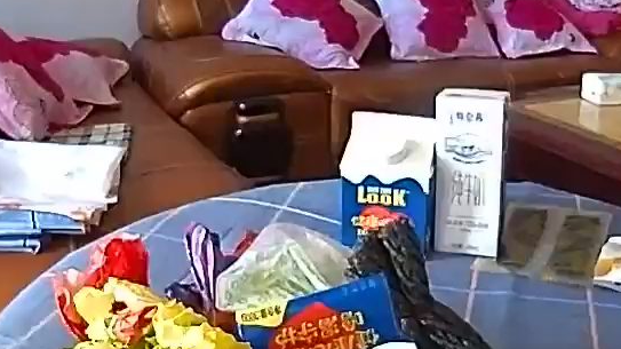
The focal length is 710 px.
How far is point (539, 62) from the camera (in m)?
2.670
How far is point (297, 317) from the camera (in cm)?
31.1
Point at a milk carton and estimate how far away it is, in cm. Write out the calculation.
Pixel: (471, 119)
Opposite edges: (463, 253), (471, 89)
Size in the image = sqrt((471 - 463)^2 + (253 - 89)^2) = 164 px
Real size: about 13.5 cm
Depth = focal length * real size / size in the image = 710 * 13.5 / 164 = 58.4 cm
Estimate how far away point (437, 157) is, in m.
0.561
